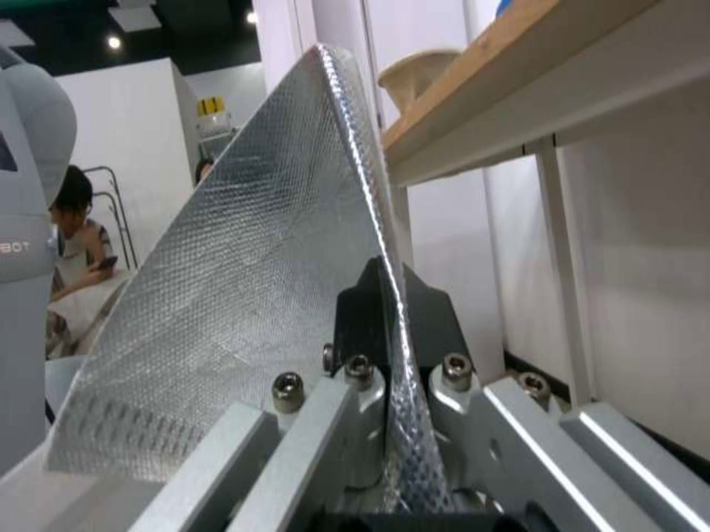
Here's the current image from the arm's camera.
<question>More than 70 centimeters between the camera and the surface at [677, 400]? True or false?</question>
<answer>True.</answer>
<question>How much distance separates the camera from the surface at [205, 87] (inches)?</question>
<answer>About 201.9 inches from the camera.</answer>
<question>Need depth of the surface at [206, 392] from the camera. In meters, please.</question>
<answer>The depth is 0.174 meters.</answer>
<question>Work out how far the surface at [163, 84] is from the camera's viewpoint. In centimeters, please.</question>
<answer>296.6 centimeters from the camera.</answer>
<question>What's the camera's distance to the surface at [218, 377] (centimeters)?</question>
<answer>Somewhere near 17.6 centimeters.</answer>
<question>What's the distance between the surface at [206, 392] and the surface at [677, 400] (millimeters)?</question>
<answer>About 1099 millimeters apart.</answer>
